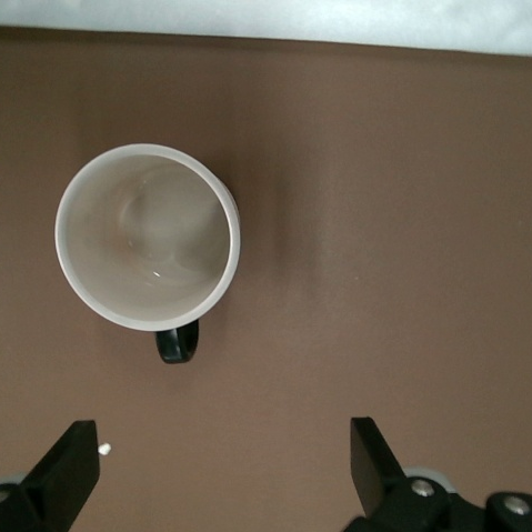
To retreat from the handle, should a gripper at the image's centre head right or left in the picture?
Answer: right
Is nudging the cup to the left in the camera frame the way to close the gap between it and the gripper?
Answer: no
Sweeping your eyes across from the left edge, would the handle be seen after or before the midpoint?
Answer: before
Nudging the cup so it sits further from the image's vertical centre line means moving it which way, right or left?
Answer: left
